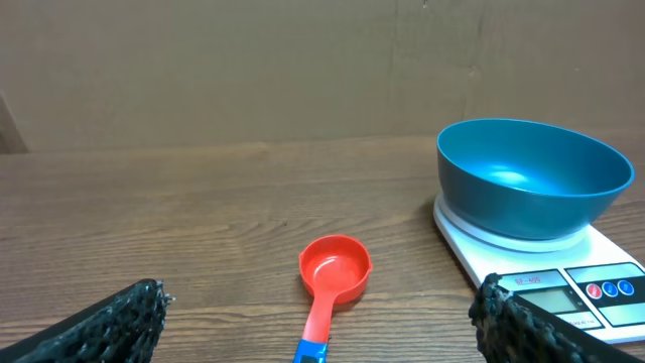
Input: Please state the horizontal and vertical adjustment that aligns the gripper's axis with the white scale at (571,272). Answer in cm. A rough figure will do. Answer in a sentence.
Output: Move 22 cm right and 13 cm down.
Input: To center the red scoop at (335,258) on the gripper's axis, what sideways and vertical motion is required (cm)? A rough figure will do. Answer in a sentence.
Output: Shift 1 cm right and 14 cm down.
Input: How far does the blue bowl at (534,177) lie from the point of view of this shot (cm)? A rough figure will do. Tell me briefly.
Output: Maybe 38 cm.
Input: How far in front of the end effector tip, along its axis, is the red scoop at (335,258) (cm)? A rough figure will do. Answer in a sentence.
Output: That'd be 18 cm.
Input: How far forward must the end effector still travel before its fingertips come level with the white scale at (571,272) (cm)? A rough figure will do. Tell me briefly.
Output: Around 15 cm to go.
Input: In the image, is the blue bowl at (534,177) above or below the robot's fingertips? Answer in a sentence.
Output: The blue bowl at (534,177) appears above the robot's fingertips in the image.
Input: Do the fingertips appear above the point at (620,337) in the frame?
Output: Yes.
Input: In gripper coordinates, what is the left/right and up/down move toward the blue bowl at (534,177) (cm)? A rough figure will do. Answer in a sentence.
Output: Shift 25 cm right and 9 cm down.
